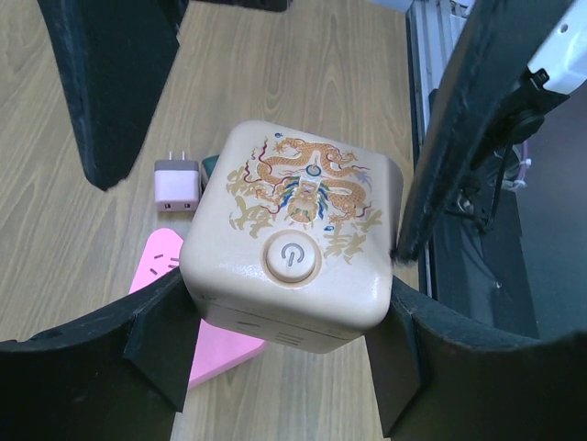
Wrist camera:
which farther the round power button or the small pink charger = The small pink charger.
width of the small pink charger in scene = 4.1cm.
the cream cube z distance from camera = 9.9cm.
